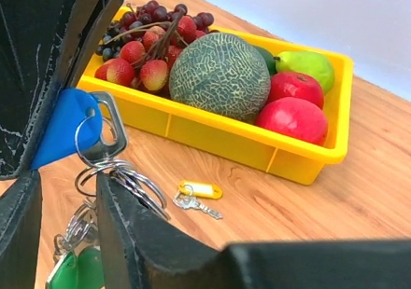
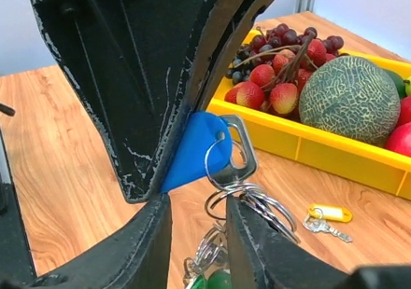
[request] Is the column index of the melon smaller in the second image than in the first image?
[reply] no
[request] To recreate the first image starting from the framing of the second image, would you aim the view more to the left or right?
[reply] right
